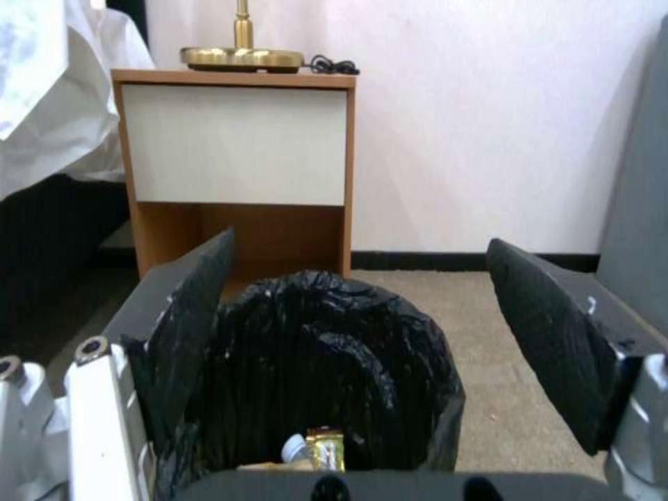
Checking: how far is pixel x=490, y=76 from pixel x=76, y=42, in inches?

36.4 inches.

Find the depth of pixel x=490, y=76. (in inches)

36.7 inches.

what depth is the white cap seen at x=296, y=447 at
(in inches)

17.4 inches.

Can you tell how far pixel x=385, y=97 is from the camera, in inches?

36.9 inches.

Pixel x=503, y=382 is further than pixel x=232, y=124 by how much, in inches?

6.3 inches.

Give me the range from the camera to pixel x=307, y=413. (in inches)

18.4 inches.

